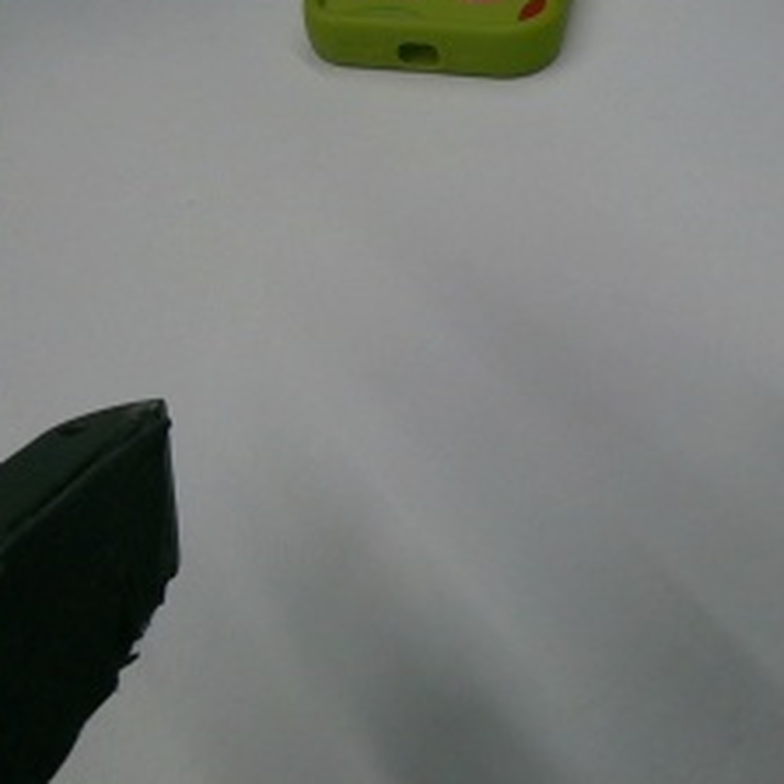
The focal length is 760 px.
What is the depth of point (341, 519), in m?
0.141
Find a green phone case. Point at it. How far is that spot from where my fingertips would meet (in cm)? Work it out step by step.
Where the fingertips would meet: pixel (528, 425), depth ~ 11.2 cm
Green phone case: pixel (435, 8), depth ~ 21.4 cm
Ahead = object depth - fingertip depth = 21.4 - 11.2 = 10.2 cm
Right of the fingertips ~ -1.8 cm
Down from the fingertips ~ -11.0 cm
Distance = sqrt(ahead**2 + right**2 + down**2) = sqrt(10.2**2 + (-1.8)**2 + (-11.0)**2) = 15.1 cm
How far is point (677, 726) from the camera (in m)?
0.117
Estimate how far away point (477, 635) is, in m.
0.128
